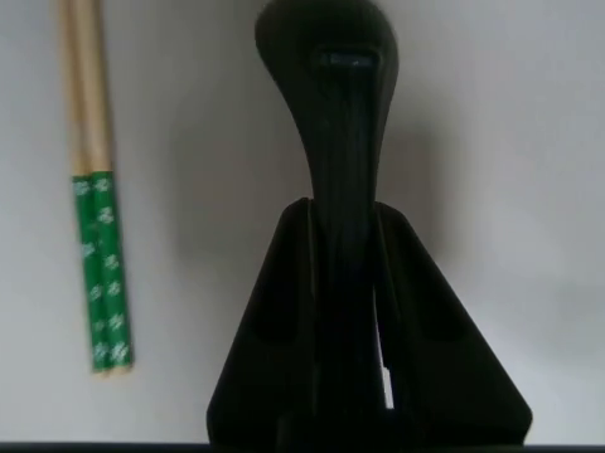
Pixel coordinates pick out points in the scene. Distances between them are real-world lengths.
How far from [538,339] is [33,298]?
21.0 centimetres

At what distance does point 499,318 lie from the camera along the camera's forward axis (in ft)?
0.552

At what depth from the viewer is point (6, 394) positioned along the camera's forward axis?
17.7cm

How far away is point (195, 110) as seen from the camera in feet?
0.509

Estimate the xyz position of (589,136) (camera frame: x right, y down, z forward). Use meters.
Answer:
(0.109, -0.034, 0.152)

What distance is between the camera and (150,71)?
6.02 inches

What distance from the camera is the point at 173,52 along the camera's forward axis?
151 millimetres

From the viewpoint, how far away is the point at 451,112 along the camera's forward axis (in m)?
0.150

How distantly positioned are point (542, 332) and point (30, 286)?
0.212 meters

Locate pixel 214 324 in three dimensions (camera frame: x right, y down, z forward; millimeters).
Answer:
(-36, 40, 170)

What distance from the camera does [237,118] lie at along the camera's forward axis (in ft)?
0.507

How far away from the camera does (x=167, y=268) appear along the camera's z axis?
165 mm

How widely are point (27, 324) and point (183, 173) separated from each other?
0.092 meters

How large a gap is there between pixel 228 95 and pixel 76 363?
0.126 metres

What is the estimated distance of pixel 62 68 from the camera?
0.146 m

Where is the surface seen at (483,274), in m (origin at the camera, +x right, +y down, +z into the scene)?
(0.073, 0.020, 0.163)

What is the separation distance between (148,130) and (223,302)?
0.243 feet

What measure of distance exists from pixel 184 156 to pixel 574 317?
17.2 cm
